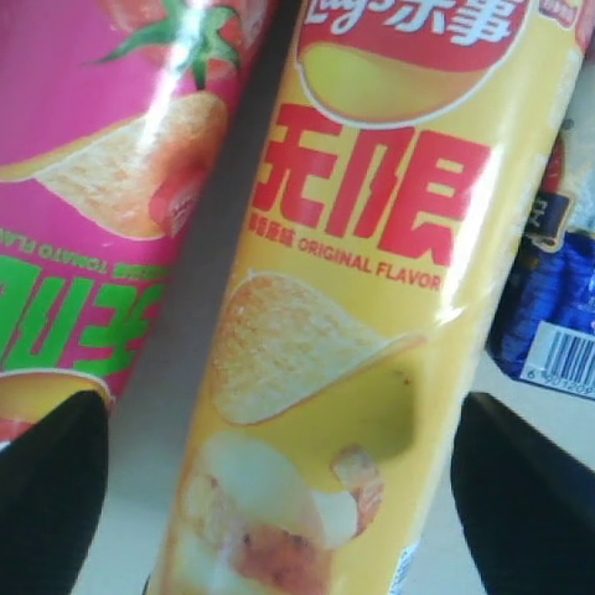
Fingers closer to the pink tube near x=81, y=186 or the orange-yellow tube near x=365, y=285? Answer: It's the orange-yellow tube that's closer.
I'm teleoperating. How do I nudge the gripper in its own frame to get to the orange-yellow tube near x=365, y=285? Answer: Shift 0.6 inches to the right, 1.0 inches up and 0.5 inches forward.
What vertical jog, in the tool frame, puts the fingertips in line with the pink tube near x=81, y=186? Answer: The TCP, moving up or down in gripper coordinates to center on the pink tube near x=81, y=186, needs to go 1.7 inches up.
